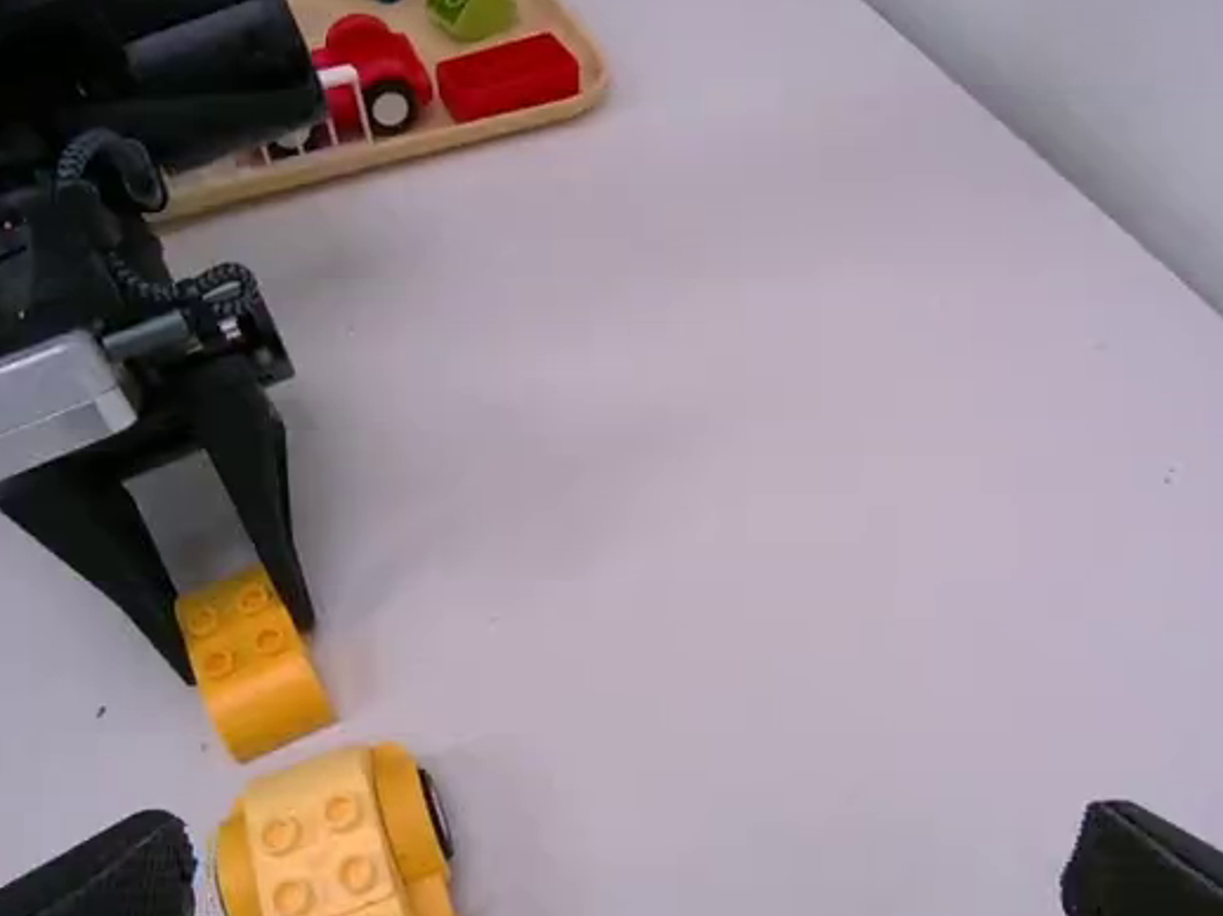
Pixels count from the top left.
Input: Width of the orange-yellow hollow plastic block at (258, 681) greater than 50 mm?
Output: no
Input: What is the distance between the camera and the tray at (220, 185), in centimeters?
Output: approximately 41.7 cm
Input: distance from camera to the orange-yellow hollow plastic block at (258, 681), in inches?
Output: approximately 11.0 in
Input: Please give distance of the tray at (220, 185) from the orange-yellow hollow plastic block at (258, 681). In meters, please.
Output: approximately 0.255 m
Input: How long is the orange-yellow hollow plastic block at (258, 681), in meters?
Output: approximately 0.055 m
